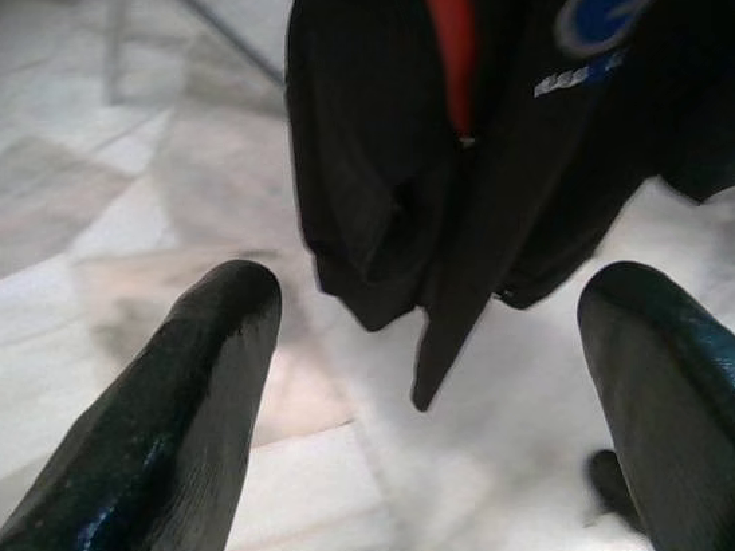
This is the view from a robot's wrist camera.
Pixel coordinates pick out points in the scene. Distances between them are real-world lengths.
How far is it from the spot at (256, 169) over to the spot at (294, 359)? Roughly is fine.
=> Measured point to point, the spot at (256, 169) and the spot at (294, 359) are 33 centimetres apart.
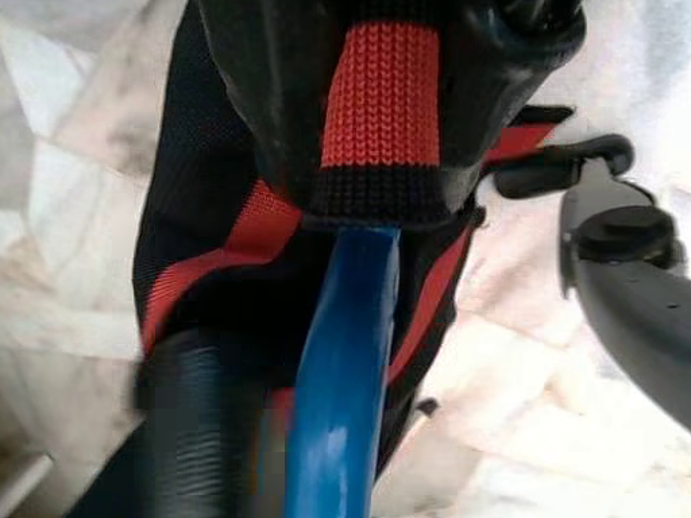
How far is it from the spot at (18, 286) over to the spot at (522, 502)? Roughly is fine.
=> Measured point to point, the spot at (18, 286) and the spot at (522, 502) are 105 centimetres apart.
